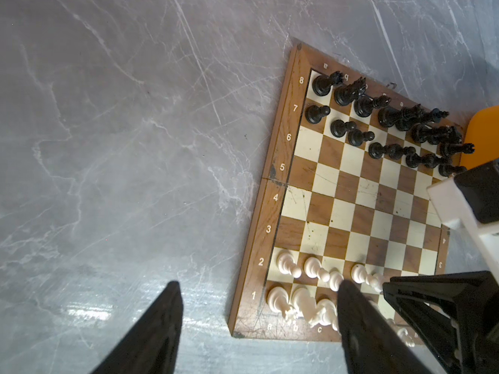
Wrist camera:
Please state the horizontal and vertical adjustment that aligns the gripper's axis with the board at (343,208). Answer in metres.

0.082 metres to the right, 0.067 metres down

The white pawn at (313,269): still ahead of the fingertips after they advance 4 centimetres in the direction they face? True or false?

True

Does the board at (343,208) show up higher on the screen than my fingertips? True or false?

True

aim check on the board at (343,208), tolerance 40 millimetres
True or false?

False

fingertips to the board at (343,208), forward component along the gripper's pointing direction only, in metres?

0.131 metres

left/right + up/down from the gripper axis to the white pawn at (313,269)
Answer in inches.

1.9 inches to the right, 3.8 inches down

